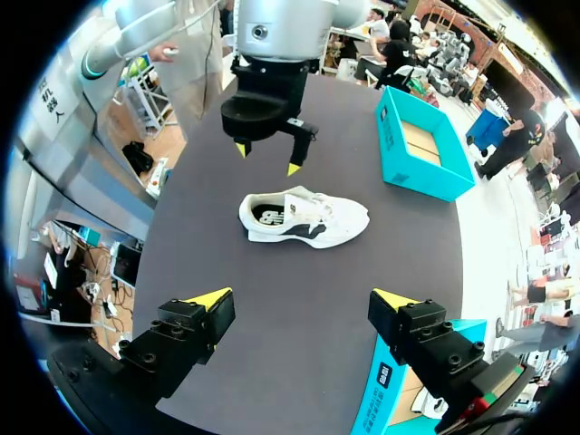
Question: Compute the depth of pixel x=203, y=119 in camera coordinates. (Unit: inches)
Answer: 22.0

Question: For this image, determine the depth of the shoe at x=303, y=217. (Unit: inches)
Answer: 14.3

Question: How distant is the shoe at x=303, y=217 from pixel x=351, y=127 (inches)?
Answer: 17.2

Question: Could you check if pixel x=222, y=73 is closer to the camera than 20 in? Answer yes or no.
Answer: No

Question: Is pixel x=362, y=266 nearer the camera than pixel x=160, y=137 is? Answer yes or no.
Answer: Yes

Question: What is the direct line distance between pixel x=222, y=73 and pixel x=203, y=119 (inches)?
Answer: 17.1

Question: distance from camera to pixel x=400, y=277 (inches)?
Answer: 17.1

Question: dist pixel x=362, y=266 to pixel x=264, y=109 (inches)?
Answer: 15.5

